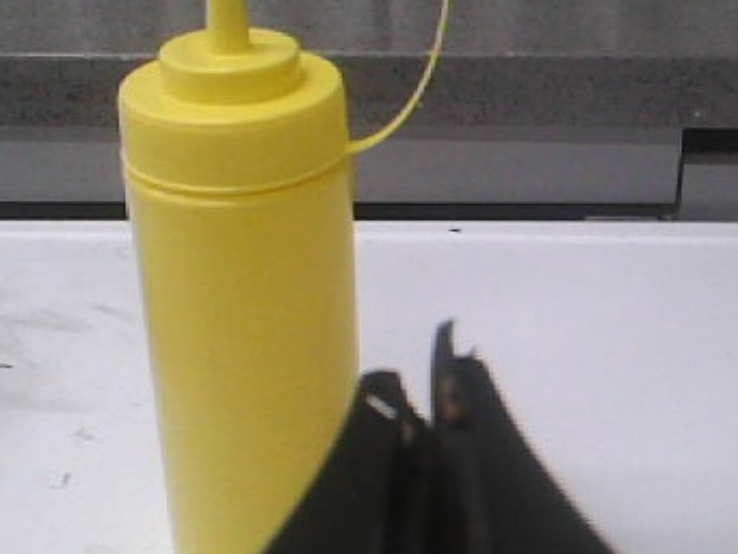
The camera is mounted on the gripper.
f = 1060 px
Check whether the end effector's approach axis comes within 4 cm of the bottle. Answer yes or no.
no
